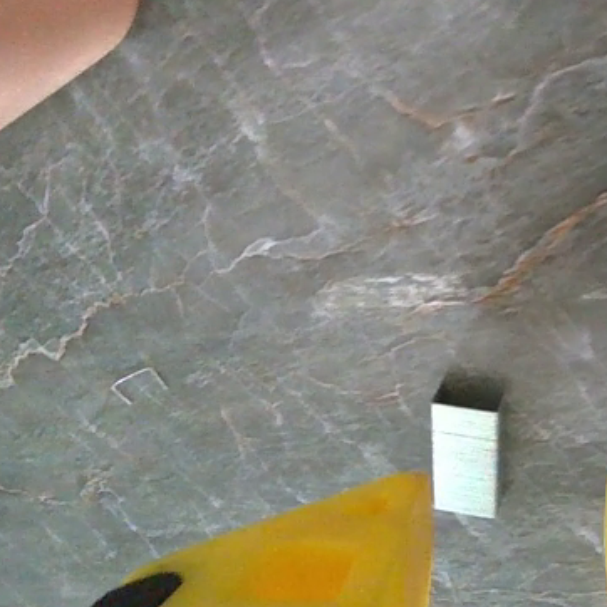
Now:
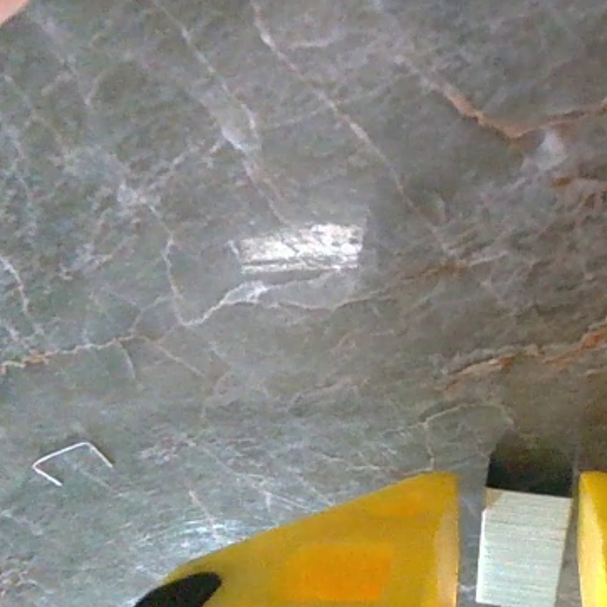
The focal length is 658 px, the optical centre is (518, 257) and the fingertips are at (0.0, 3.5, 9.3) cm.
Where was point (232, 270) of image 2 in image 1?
[250, 230]
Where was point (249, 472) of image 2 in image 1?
[264, 395]
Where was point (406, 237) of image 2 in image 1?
[367, 203]
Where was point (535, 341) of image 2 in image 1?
[465, 284]
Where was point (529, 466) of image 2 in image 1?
[470, 392]
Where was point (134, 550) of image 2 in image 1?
[182, 463]
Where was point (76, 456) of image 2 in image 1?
[142, 380]
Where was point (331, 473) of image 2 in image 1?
[324, 397]
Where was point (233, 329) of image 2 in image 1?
[251, 276]
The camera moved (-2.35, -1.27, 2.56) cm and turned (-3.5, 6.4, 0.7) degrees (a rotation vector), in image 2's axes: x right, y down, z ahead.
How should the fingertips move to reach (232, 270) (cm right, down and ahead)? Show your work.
Same point in image 1: (250, 230)
Lens distortion: small
Without the rotation = (250, 230) rotated by (3.5, -6.4, -0.7) degrees = (158, 191)
Parallax in y = 191 - 270 = -79 px
Pixels from centre = 191 - 257 = -66 px
Depth = (focal length * move down - pixels from centre * move ahead) / parallax = (658 * (-1.27) - (-66) * 2.56) / (-79) = (-835.66 - (-168.96)) / (-79) = -666.7 / (-79) = 8.4 cm
Right of the camera = (x - centre x) * depth / focal length = (232 - 518) * 8.4 / 658 = -3.7 cm
Down from the camera = (y - centre y) * depth / focal length = (270 - 257) * 8.4 / 658 = 0.2 cm
Offset = (right, down, depth) - fingertips = (-3.7, 0.2, 8.4) - (0.0, 3.5, 9.3) = (-3.7, -3.3, -0.9) cm
Between the fingers? no
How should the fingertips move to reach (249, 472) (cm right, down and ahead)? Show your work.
Same point in image 1: (264, 395)
Lens distortion: small
Without the rotation = (264, 395) rotated by (3.5, -6.4, -0.7) degrees = (180, 363)
Parallax in y = 363 - 472 = -109 px
Pixels from centre = 363 - 257 = 106 px
Depth = (focal length * move down - pixels from centre * move ahead) / parallax = (658 * (-1.27) - 106 * 2.56) / (-109) = (-835.66 - 271.36) / (-109) = -1107.02 / (-109) = 10.2 cm
Right of the camera = (x - centre x) * depth / focal length = (249 - 518) * 10.2 / 658 = -4.2 cm
Down from the camera = (y - centre y) * depth / focal length = (472 - 257) * 10.2 / 658 = 3.3 cm
Offset = (right, down, depth) - fingertips = (-4.2, 3.3, 10.2) - (0.0, 3.5, 9.3) = (-4.2, -0.2, 0.9) cm
Between the fingers? maybe
